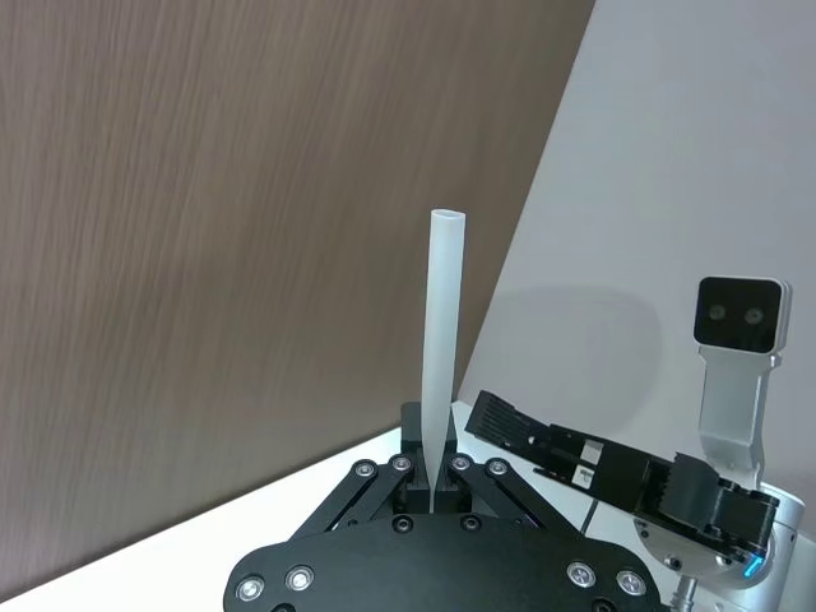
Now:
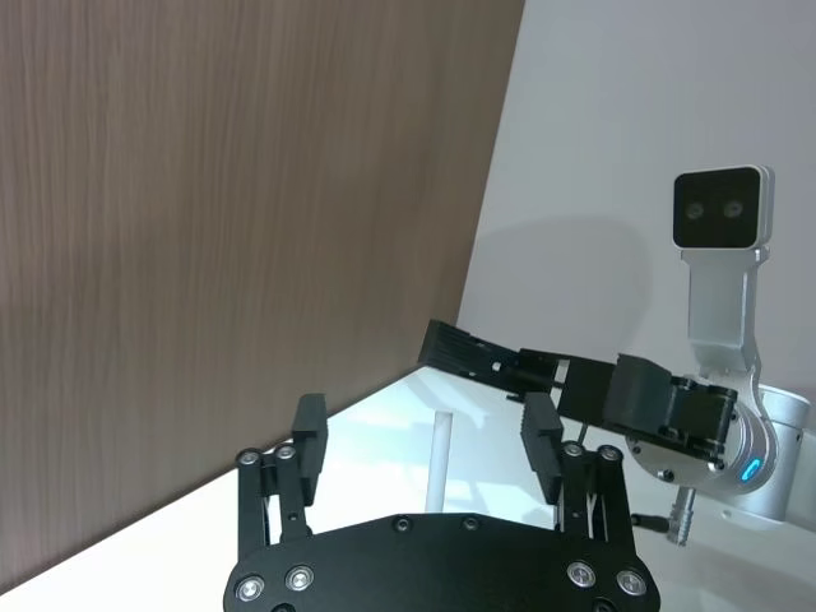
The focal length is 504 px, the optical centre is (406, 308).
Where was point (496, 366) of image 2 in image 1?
[531, 440]
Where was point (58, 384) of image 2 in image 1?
[105, 396]
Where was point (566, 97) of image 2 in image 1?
[595, 177]
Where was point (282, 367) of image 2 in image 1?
[301, 402]
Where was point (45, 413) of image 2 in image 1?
[89, 423]
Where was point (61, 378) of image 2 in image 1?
[110, 391]
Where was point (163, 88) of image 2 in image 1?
[246, 140]
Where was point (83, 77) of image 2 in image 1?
[183, 126]
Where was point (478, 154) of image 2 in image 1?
[506, 219]
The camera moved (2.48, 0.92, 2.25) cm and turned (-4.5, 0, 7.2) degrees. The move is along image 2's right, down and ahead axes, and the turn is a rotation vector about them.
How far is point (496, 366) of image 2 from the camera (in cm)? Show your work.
Same point in image 1: (531, 440)
Lens distortion: small
With the camera's turn undone = (531, 440) rotated by (4.5, 0, -7.2) degrees = (542, 382)
Shift in x = 542 - 496 = 46 px
Pixels from centre = 542 - 406 = 136 px
Depth = (focal length * move right - pixels from centre * move ahead) / shift = (504 * 2.48 - 136 * 2.25) / 46 = (1249.92 - 306) / 46 = 943.92 / 46 = 20.5 cm
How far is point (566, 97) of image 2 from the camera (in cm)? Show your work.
Same point in image 1: (595, 177)
Lens distortion: small
With the camera's turn undone = (595, 177) rotated by (4.5, 0, -7.2) degrees = (579, 110)
Shift in x = 579 - 566 = 13 px
Pixels from centre = 579 - 406 = 173 px
Depth = (focal length * move right - pixels from centre * move ahead) / shift = (504 * 2.48 - 173 * 2.25) / 13 = (1249.92 - 389.25) / 13 = 860.67 / 13 = 66.2 cm
